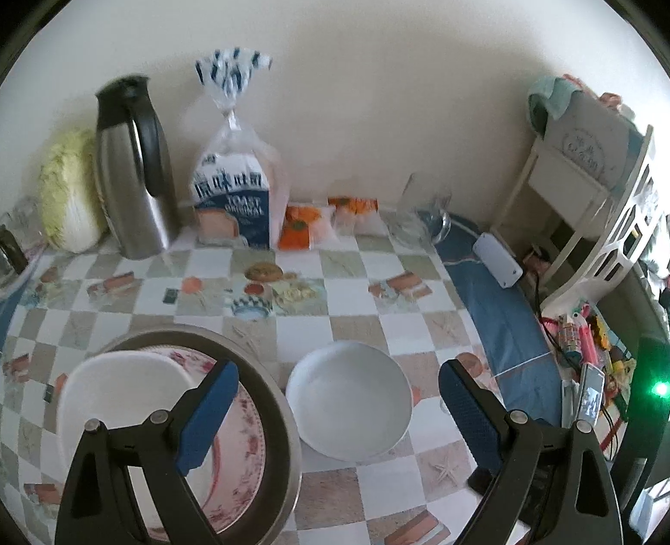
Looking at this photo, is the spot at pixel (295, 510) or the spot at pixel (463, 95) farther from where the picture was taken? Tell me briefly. My answer is the spot at pixel (463, 95).
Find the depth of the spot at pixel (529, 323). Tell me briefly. I'd say 38.6cm.
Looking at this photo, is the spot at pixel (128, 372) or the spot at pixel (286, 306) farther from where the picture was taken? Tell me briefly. My answer is the spot at pixel (286, 306).
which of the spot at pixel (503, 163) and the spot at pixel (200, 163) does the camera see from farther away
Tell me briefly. The spot at pixel (503, 163), I'd say.
